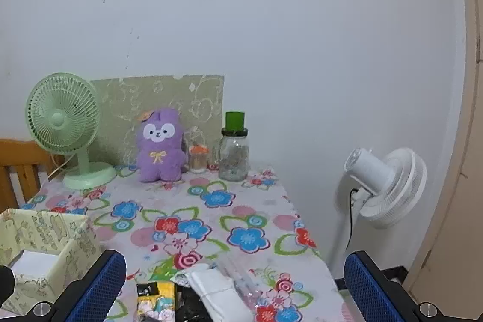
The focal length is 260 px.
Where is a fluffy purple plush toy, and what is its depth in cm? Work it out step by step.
Position in the image: (161, 157)
Opposite edges: (137, 145), (181, 145)
Apparent size = 181 - 137 = 44 px
Real size ≈ 12.5 cm
Depth = focal length * real size / apparent size = 260 * 12.5 / 44 = 73.9 cm
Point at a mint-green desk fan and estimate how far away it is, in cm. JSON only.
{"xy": [61, 108], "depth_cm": 52.1}
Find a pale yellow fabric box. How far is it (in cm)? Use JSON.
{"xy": [54, 234], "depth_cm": 36.2}
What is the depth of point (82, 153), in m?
0.671
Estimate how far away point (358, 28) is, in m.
0.718
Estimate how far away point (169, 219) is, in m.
0.543
